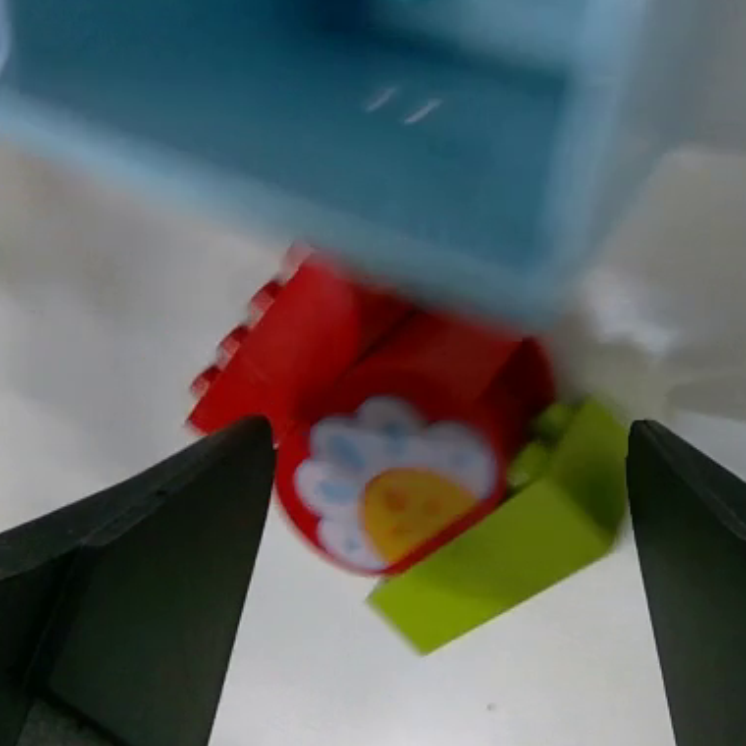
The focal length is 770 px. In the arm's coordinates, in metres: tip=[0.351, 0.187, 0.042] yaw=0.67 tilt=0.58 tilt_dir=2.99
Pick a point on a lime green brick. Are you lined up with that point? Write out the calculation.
Lime green brick: pixel (558, 527)
Where the gripper would land: (446, 434)
Error right in the picture ≈ 0.025 m
Error up in the picture ≈ -0.012 m
Picture right, in the arm's axes = (cos(yaw), sin(yaw)) = (cos(0.67), sin(0.67)) = (0.784, 0.621)
Picture up, in the arm's axes = (-sin(yaw), cos(yaw)) = (-0.621, 0.784)
Move = error right × picture right + error up × picture up = 0.025 × (0.784, 0.621) + (-0.012) × (-0.621, 0.784) = (0.027, 0.006) m
Target = tip + move = (0.351, 0.187) + (0.027, 0.006) = (0.378, 0.193) m
Distance to move = √(0.027² + 0.006²) = 0.028 m
Lined up (within 0.02 m)? 0.028 ≥ 0.02, so no
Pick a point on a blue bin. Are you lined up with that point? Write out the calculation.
Blue bin: pixel (456, 136)
Where the gripper would land: (446, 434)
Error right in the picture ≈ 0.009 m
Error up in the picture ≈ 0.059 m
Picture right, in the arm's axes = (cos(yaw), sin(yaw)) = (cos(0.67), sin(0.67)) = (0.784, 0.621)
Picture up, in the arm's axes = (-sin(yaw), cos(yaw)) = (-0.621, 0.784)
Move = error right × picture right + error up × picture up = 0.009 × (0.784, 0.621) + 0.059 × (-0.621, 0.784) = (-0.030, 0.052) m
Target = tip + move = (0.351, 0.187) + (-0.030, 0.052) = (0.321, 0.239) m
Distance to move = √((-0.030)² + 0.052²) = 0.060 m
Lined up (within 0.02 m)? 0.060 ≥ 0.02, so no
